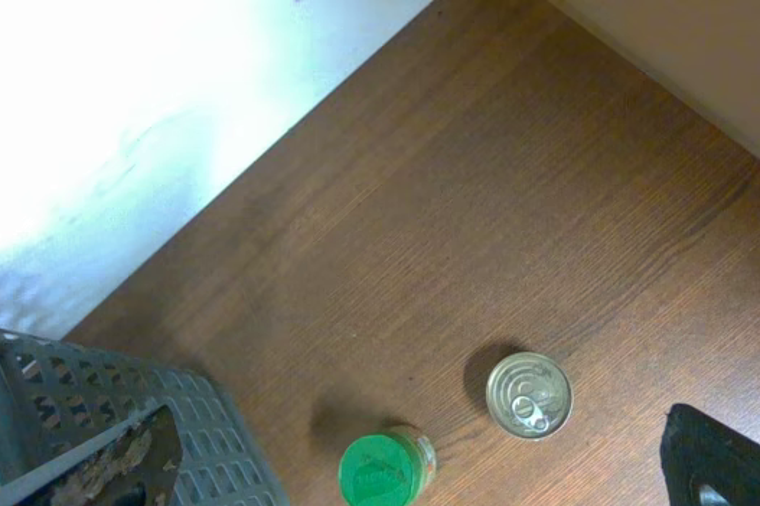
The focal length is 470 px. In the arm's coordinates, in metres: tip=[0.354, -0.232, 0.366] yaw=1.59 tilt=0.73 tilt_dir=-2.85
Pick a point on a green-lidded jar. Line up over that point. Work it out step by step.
Green-lidded jar: pixel (388, 467)
Spot straight below the gripper: (514, 396)
Gap right in the image ≈ -0.100 m
Gap up in the image ≈ -0.056 m
Image right, in the arm's axes = (cos(yaw), sin(yaw)) = (cos(1.59), sin(1.59)) = (-0.019, 1.000)
Image up, in the arm's axes = (-sin(yaw), cos(yaw)) = (-1.000, -0.019)
Move = gap right * image right + gap up * image up = -0.100 * (-0.019, 1.000) + (-0.056) * (-1.000, -0.019) = (0.058, -0.099) m
New position = tip + move = (0.354, -0.232) + (0.058, -0.099) = (0.412, -0.331) m
Length of the move = sqrt(0.058^2 + (-0.099)^2) = 0.115 m
Lined up to begin with (within 0.02 m)? 0.115 >= 0.02, so no
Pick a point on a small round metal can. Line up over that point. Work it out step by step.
Small round metal can: pixel (529, 389)
Spot straight below the gripper: (514, 396)
Gap right in the image ≈ 0.014 m
Gap up in the image ≈ 0.006 m
Image right, in the arm's axes = (cos(yaw), sin(yaw)) = (cos(1.59), sin(1.59)) = (-0.019, 1.000)
Image up, in the arm's axes = (-sin(yaw), cos(yaw)) = (-1.000, -0.019)
Move = gap right * image right + gap up * image up = 0.014 * (-0.019, 1.000) + 0.006 * (-1.000, -0.019) = (-0.006, 0.014) m
New position = tip + move = (0.354, -0.232) + (-0.006, 0.014) = (0.348, -0.218) m
Length of the move = sqrt((-0.006)^2 + 0.014^2) = 0.015 m
Lined up to begin with (within 0.02 m)? 0.015 < 0.02, so yes
